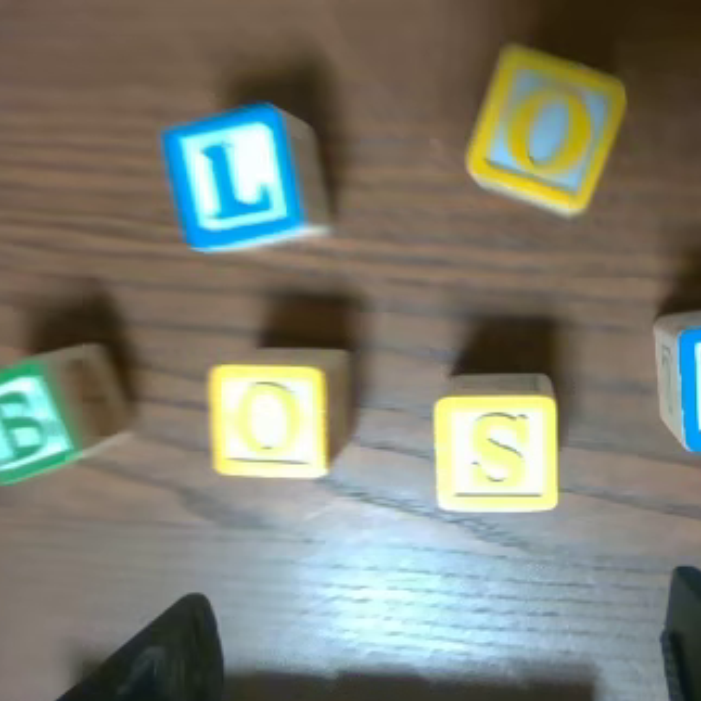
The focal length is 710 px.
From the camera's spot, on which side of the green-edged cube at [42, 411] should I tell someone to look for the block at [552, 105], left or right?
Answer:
Right.
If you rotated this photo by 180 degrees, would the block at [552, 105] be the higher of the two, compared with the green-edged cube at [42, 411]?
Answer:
No.
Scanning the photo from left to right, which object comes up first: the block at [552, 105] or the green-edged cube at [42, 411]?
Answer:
The green-edged cube.
